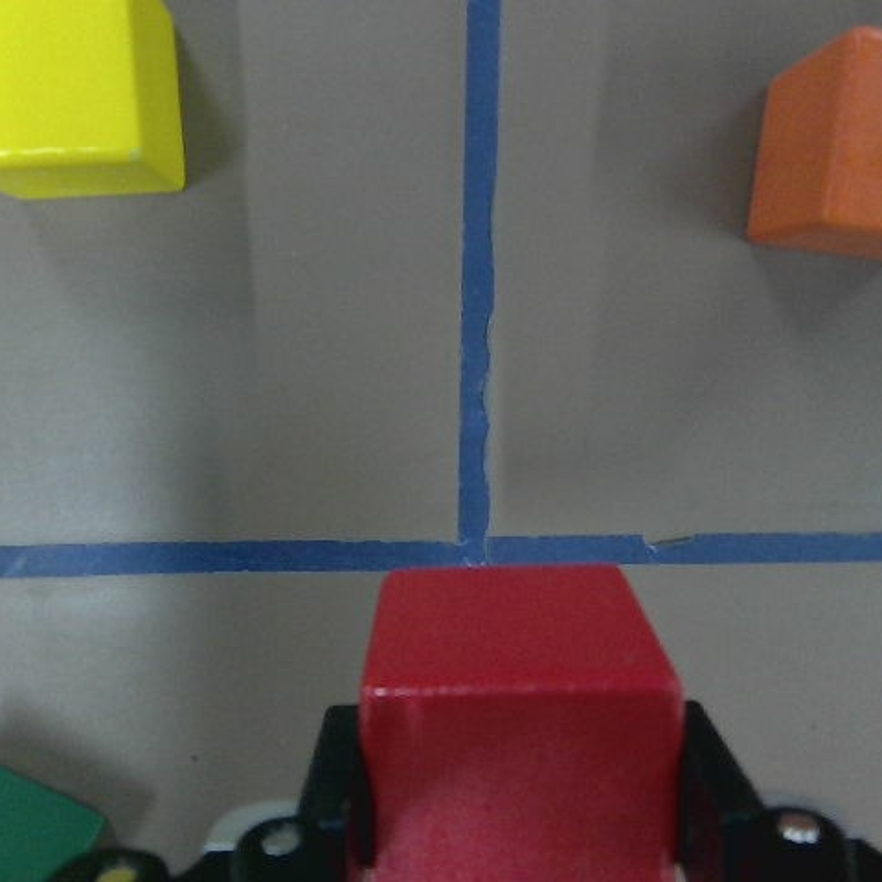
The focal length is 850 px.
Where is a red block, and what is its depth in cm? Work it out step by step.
Pixel: (522, 706)
Edge pixels: (361, 723), (680, 723)
Size in the image = 680 − 361 = 319 px
Physical size ≈ 5.0 cm
Depth = focal length × physical size ÷ size in the image = 850 × 5.0 ÷ 319 = 13.3 cm
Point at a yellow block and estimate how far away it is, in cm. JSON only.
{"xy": [48, 92], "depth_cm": 19.8}
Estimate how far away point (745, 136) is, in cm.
25.7
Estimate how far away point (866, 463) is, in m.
0.274
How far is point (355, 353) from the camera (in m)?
0.258
